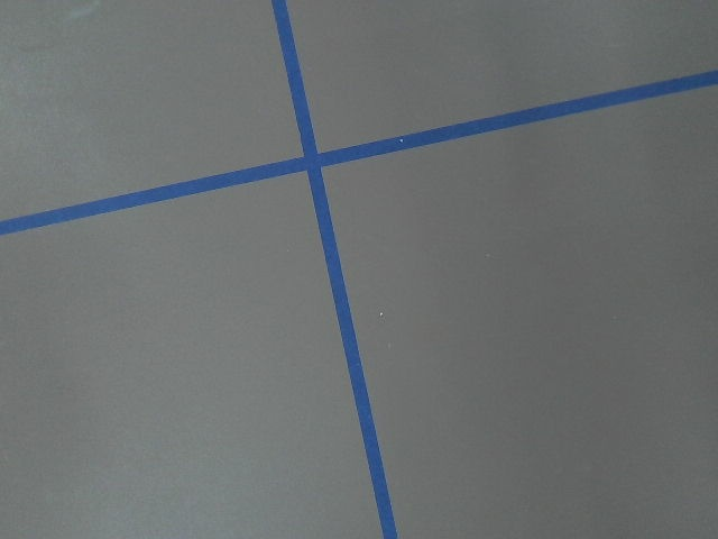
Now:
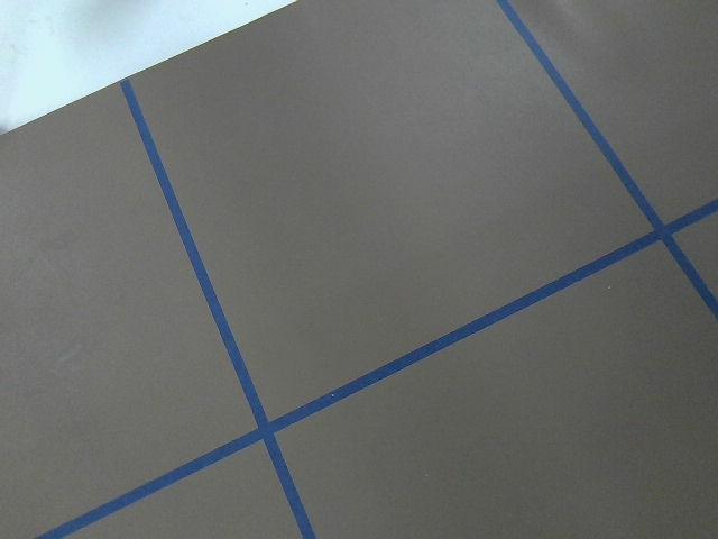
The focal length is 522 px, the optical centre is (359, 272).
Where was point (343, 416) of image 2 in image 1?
[407, 167]
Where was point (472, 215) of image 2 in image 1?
out of view
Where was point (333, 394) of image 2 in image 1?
[401, 140]
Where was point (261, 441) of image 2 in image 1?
[305, 173]
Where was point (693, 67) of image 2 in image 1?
out of view
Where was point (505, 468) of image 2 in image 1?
[576, 269]
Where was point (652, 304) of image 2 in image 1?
out of view
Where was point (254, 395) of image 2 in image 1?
[305, 117]
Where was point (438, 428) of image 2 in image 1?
[513, 208]
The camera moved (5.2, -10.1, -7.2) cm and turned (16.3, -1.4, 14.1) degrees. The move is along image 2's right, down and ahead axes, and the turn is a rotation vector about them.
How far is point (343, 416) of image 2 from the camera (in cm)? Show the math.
Match in image 1: (407, 167)
Lens distortion: small
Without the rotation = (407, 167) rotated by (-16.3, 1.4, -14.1) degrees = (410, 306)
Shift in y = 306 - 416 = -110 px
Pixels from centre = 306 - 272 = 34 px
Depth = (focal length * move down - pixels from centre * move ahead) / shift = (522 * (-10.1) - 34 * (-7.2)) / (-110) = (-5272.2 - (-244.8)) / (-110) = -5027.4 / (-110) = 45.7 cm
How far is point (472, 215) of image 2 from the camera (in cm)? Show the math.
Match in image 1: out of view, so can't triangulate
Depth by eye ~ 49.5 cm
